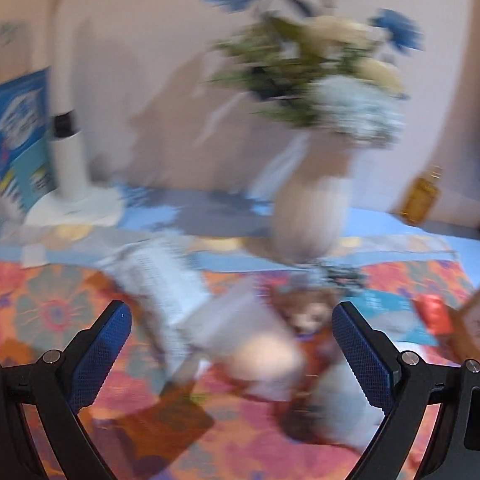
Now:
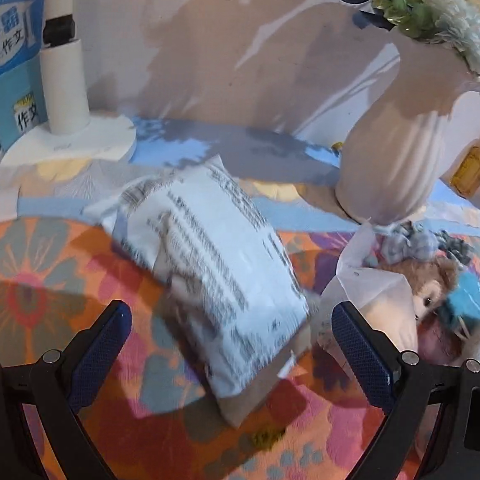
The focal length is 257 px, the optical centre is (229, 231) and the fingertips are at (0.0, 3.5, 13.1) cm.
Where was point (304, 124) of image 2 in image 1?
[254, 186]
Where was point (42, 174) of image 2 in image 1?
[60, 235]
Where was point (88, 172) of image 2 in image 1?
[93, 235]
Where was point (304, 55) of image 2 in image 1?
[247, 131]
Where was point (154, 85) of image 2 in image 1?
[136, 161]
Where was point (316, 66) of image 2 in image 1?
[257, 139]
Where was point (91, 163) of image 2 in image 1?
[95, 228]
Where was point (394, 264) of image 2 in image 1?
[287, 293]
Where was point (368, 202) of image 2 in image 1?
[291, 247]
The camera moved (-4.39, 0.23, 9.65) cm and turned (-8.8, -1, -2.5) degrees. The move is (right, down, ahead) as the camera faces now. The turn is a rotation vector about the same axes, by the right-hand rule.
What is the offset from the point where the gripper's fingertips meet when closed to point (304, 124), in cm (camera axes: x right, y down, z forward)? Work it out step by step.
Match in image 1: (254, 186)
Lens distortion: too large to triangulate
Depth by eye ≈ 30.1 cm
Right of the camera ≈ 9.7 cm
Down from the camera ≈ -13.7 cm
Offset = (right, down, depth) - fingertips = (9.7, -13.7, 30.1) - (0.0, 3.5, 13.1) = (9.7, -17.2, 17.0) cm
Between the fingers? no
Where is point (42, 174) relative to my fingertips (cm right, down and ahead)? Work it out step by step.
Match in image 1: (60, 235)
Lens distortion: too large to triangulate
Depth by eye ≈ 17.1 cm
Right of the camera ≈ -15.8 cm
Down from the camera ≈ -4.7 cm
Offset = (right, down, depth) - fingertips = (-15.8, -4.7, 17.1) - (0.0, 3.5, 13.1) = (-15.8, -8.2, 4.0) cm
Between the fingers? no
